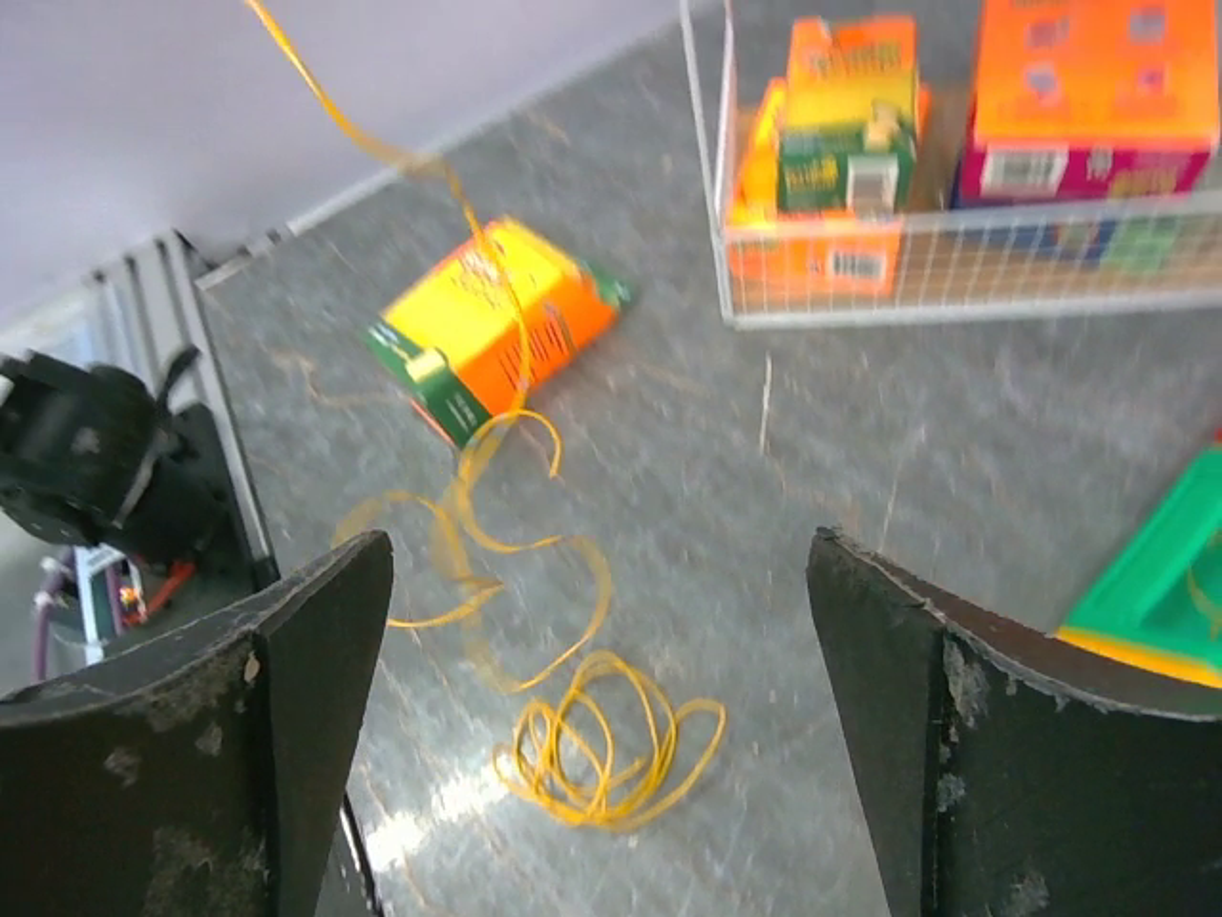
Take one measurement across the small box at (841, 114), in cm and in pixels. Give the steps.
True size ≈ 7.0 cm
Endpoints: (784, 112), (916, 117)
Size in the image = √((916 − 784)² + (117 − 112)²) = 132 px
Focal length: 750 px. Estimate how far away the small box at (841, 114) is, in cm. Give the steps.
Depth = focal length × true size / size in the image = 750 × 7.0 / 132 = 39.8 cm
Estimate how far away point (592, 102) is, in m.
0.626
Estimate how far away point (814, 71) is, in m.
0.431
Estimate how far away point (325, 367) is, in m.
0.542
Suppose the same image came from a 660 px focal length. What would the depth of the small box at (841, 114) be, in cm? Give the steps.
Depth = focal length × true size / size in the image = 660 × 7.0 / 132 = 35.0 cm
